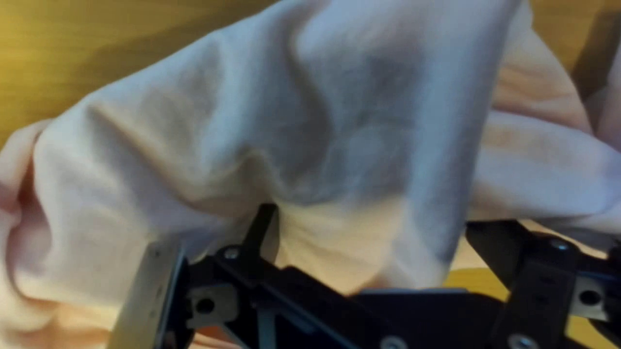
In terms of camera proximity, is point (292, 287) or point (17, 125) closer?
point (292, 287)

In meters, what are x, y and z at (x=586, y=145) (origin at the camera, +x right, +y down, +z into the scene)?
(0.091, -0.010, 0.117)

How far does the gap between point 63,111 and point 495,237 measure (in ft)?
0.528

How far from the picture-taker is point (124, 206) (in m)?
0.123

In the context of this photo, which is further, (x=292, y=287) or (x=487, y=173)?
(x=487, y=173)

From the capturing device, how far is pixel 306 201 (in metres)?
0.131

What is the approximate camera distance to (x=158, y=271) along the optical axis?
0.099 m

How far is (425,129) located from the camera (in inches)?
4.63

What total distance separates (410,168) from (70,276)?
12.7 cm

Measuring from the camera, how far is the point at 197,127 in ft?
0.398

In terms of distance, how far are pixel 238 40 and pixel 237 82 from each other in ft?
0.041

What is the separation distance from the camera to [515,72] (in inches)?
4.70

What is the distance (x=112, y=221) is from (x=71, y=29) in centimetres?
6.6

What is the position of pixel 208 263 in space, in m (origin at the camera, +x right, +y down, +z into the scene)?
(-0.031, 0.027, 0.107)

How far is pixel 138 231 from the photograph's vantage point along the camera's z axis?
4.99 inches

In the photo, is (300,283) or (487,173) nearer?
(300,283)

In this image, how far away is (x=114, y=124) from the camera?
119mm

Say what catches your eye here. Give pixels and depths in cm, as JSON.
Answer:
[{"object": "t-shirt", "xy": [141, 194], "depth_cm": 12.4}]
